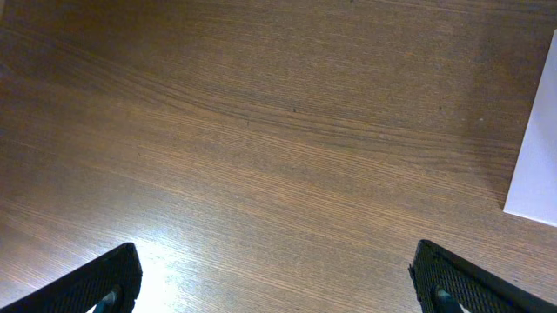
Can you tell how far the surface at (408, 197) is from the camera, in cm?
about 30.0 centimeters
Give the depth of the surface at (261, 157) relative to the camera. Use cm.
about 33.7 centimeters
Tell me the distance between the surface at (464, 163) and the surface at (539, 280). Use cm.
about 12.8 centimeters
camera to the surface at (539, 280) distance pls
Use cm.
about 27.0 centimeters
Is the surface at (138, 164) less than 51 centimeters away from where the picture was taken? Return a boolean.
true
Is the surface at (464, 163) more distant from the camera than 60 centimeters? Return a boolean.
false
